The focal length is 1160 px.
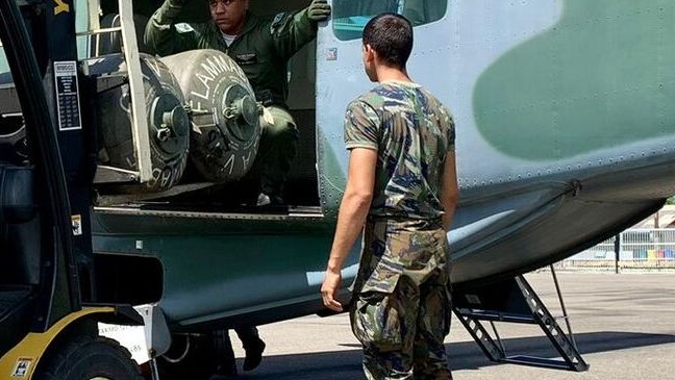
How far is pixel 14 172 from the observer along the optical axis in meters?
4.53

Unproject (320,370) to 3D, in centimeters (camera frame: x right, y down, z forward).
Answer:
(-16, 166, 1070)

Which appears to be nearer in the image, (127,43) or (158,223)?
(127,43)

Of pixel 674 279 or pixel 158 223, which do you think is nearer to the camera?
pixel 158 223

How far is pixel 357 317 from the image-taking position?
4.84 m

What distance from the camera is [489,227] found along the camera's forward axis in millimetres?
6186

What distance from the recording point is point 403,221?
488 cm

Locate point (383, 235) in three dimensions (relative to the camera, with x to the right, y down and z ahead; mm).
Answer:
(194, 193, 4895)

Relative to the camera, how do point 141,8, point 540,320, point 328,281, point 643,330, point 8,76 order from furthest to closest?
point 643,330
point 141,8
point 540,320
point 8,76
point 328,281

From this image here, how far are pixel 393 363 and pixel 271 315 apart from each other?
6.08ft

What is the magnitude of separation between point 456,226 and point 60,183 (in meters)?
2.45

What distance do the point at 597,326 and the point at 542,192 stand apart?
34.2ft

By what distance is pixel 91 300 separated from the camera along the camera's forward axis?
4853 millimetres

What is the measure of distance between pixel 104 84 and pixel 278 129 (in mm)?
1933

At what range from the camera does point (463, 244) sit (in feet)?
20.5

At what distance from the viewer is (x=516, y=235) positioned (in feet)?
20.5

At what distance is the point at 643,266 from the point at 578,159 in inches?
1828

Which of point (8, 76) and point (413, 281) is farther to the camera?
point (8, 76)

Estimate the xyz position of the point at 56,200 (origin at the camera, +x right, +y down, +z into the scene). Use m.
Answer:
(-1.12, 0.04, 4.55)

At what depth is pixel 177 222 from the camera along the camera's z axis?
6.49 metres

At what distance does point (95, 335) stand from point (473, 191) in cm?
235

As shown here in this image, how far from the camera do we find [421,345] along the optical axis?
196 inches

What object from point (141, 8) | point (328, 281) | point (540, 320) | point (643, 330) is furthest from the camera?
point (643, 330)
